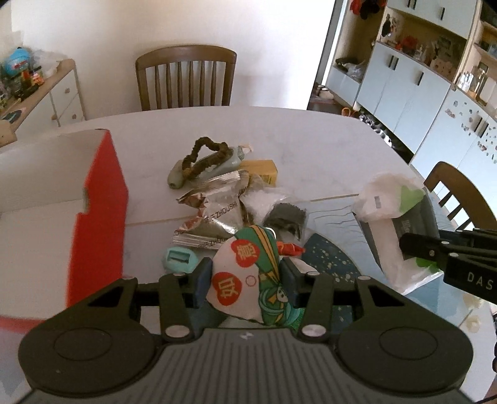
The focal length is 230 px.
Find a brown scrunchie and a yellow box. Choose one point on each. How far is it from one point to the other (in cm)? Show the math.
Brown scrunchie: at (216, 159), depth: about 29.5 cm
Yellow box: at (264, 168), depth: about 32.2 cm
Difference across the image: about 6.5 cm
Depth difference = 32.2 - 29.5 = 2.7 cm
Total distance = sqrt(difference across the image^2 + depth difference^2) = sqrt(6.5^2 + 2.7^2) = 7.0 cm
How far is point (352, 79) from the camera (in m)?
2.194
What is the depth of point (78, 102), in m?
0.815
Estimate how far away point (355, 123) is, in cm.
54.6
